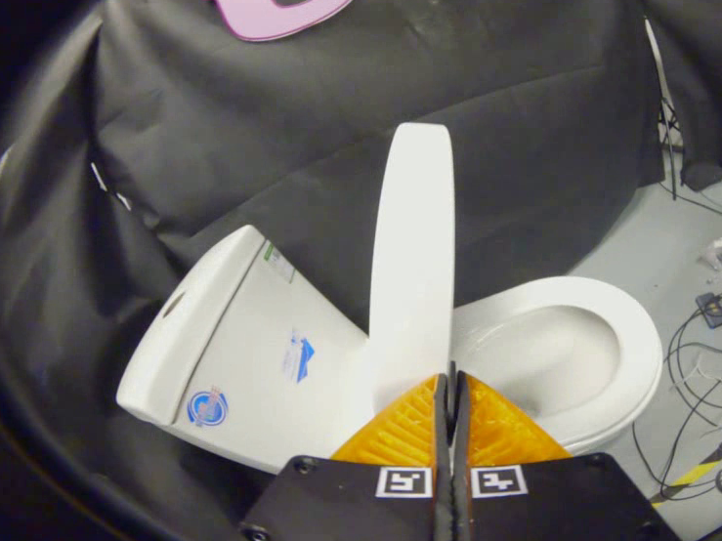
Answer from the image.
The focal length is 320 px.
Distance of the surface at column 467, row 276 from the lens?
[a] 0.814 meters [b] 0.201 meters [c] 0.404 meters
a
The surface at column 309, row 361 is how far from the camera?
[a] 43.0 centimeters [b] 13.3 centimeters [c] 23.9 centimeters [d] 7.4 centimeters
a
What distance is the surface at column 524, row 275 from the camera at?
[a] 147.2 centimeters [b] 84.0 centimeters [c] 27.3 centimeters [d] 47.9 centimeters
b
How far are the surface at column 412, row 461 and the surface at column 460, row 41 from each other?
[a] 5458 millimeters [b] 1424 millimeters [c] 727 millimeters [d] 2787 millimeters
c
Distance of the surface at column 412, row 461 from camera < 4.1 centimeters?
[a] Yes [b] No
b
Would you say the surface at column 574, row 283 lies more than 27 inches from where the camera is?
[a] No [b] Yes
a
